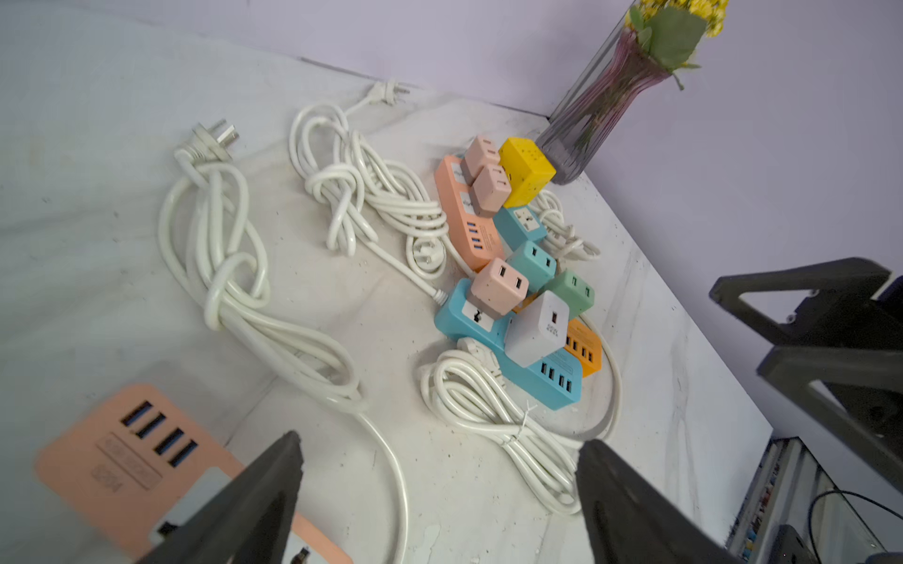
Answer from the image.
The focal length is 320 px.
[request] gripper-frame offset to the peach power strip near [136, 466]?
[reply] Left 15.5cm, down 6.3cm and forward 3.9cm.
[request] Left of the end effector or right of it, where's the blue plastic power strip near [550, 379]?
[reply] Right.
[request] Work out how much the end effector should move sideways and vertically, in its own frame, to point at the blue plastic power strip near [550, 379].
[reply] Right 10.3cm and down 13.5cm.
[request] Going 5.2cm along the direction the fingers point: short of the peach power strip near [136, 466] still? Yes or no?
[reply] No.
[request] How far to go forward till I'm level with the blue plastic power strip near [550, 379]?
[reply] 17.2cm.
